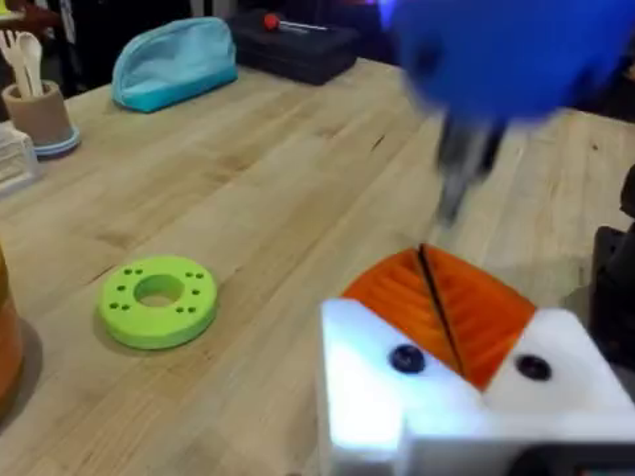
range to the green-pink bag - No green-pink bag in this image
